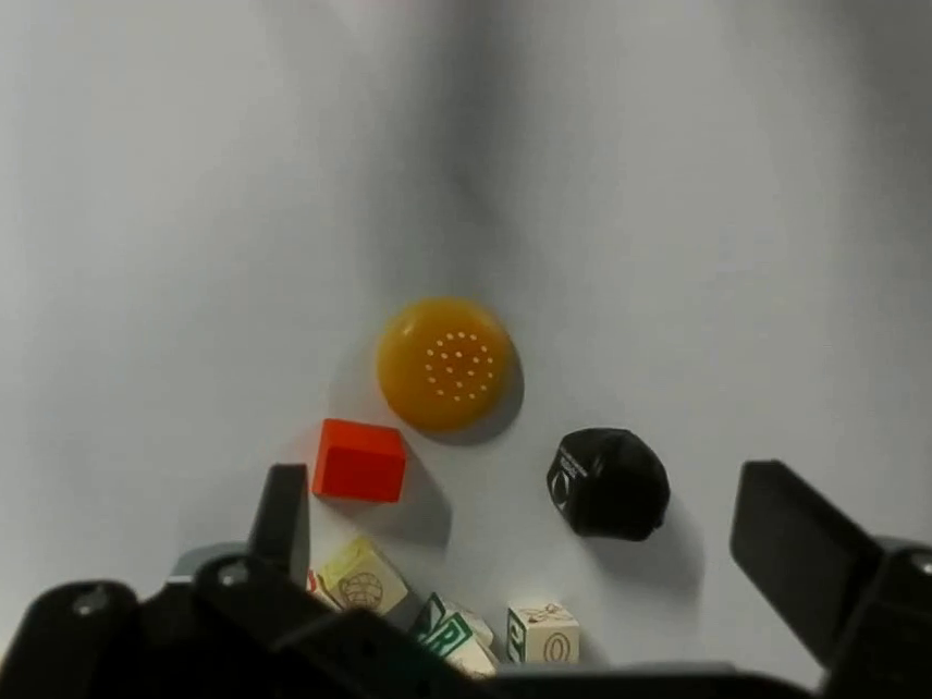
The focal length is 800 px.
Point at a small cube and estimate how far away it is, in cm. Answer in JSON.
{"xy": [541, 627], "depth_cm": 41.9}
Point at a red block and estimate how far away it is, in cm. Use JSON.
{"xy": [363, 458], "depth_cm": 38.0}
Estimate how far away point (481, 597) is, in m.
0.435
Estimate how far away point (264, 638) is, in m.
0.099
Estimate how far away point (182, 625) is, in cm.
11.3
